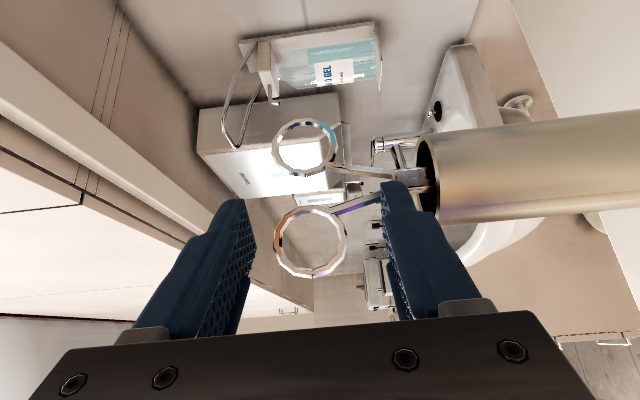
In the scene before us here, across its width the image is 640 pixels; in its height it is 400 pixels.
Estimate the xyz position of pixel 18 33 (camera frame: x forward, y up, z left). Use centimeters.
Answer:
(36.6, 18.5, 33.4)

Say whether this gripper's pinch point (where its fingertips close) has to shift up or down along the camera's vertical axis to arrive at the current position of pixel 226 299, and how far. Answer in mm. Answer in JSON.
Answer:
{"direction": "down", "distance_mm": 27}

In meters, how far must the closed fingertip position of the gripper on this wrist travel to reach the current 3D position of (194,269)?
0.063

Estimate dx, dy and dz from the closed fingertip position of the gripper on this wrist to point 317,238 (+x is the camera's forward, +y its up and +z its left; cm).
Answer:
(179.5, -21.9, 1.3)

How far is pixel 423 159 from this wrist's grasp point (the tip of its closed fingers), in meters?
0.070

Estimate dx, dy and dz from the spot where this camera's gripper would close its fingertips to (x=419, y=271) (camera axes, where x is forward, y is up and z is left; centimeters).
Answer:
(-6.3, -1.2, -3.0)

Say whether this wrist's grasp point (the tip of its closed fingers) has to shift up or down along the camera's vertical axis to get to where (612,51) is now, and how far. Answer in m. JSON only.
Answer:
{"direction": "up", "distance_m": 0.153}

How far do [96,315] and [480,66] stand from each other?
1.995 meters

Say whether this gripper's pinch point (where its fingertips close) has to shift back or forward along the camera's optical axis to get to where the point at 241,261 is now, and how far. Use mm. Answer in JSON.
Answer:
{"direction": "back", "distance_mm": 19}

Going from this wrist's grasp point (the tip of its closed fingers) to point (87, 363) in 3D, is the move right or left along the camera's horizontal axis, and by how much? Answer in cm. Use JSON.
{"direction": "left", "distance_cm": 4.4}

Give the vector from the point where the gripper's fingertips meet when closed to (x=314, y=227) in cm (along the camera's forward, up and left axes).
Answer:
(159.5, -13.8, 2.7)

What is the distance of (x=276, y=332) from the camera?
6.6 centimetres

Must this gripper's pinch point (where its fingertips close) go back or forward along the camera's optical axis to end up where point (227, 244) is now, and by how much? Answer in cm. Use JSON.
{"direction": "back", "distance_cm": 3.6}

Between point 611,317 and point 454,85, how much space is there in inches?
37.67

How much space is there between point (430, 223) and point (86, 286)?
3.699 feet

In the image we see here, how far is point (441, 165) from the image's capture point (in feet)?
0.461

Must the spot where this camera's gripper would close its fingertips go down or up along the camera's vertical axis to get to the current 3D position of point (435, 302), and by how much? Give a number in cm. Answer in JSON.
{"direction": "down", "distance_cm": 1.7}

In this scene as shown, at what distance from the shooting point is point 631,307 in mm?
1040

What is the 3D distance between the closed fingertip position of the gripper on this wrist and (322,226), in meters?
1.594

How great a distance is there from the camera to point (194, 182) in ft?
2.499
